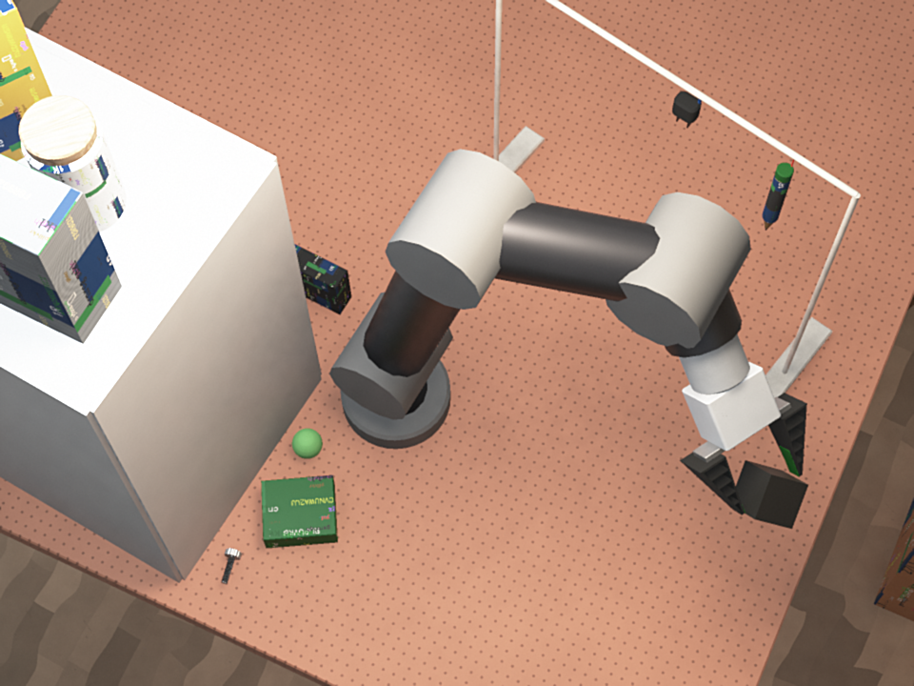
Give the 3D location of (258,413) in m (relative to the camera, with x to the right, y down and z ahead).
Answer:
(-0.216, 0.076, 1.806)

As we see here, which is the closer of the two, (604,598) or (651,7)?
(604,598)

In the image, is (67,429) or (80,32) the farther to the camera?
(80,32)

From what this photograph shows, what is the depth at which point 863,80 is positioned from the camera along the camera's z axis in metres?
2.12

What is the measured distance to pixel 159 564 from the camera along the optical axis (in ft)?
5.97

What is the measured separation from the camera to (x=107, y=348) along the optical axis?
1.44 meters

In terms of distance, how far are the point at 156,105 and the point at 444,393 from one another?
0.53 meters

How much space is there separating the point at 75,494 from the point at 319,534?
0.27 m

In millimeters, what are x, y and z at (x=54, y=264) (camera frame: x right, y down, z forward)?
(-321, -63, 1322)

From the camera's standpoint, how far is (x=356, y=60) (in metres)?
2.15

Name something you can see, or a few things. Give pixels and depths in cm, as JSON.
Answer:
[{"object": "marker", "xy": [777, 193], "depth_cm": 163.2}]

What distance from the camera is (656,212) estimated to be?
1.50 m

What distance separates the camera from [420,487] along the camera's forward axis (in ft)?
6.22

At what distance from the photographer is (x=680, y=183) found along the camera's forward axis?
6.769 ft

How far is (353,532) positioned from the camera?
73.83 inches

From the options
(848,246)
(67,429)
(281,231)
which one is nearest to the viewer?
(67,429)

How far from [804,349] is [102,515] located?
82.8cm

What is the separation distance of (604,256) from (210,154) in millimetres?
372
